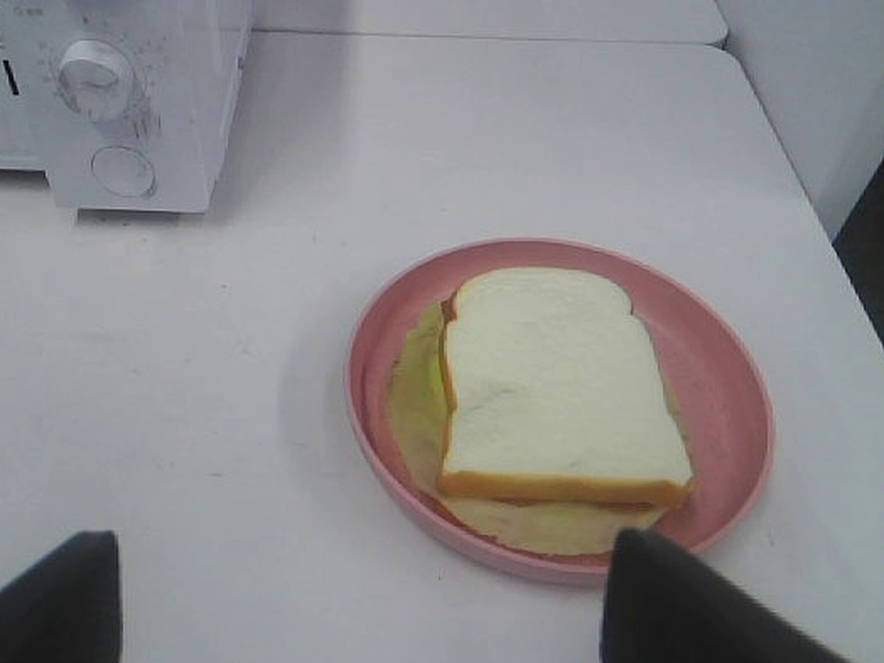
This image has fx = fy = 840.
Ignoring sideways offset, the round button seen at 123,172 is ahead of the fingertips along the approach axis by 16 inches.
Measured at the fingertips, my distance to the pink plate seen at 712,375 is 15 inches.
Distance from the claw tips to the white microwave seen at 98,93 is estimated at 15 inches.
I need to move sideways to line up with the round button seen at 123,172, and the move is 5 inches to the left.
